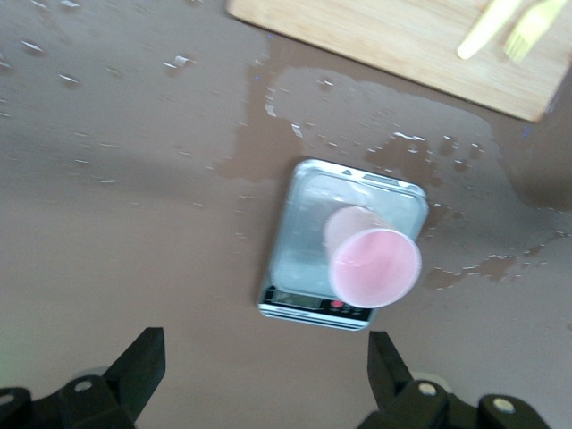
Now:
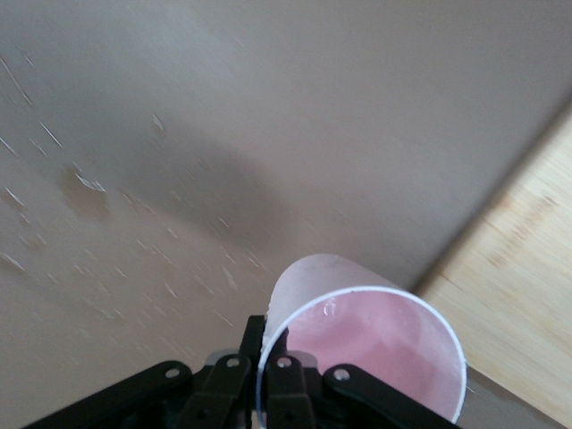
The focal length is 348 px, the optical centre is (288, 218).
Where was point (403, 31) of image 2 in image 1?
out of view
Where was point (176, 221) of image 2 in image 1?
out of view
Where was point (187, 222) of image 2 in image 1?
out of view
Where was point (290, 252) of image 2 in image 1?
out of view
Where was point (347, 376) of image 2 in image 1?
on the gripper
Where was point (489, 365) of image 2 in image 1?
[323, 34]
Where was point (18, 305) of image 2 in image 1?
out of view
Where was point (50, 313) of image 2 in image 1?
out of view
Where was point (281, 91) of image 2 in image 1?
out of view
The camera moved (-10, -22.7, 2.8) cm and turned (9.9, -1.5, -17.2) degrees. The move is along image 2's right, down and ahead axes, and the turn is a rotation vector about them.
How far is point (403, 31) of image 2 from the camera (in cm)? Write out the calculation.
Match in image 1: out of view, so can't triangulate
Estimated depth: about 26.1 cm
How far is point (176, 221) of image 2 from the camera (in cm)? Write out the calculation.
Match in image 1: out of view, so can't triangulate
Estimated depth: about 30.7 cm
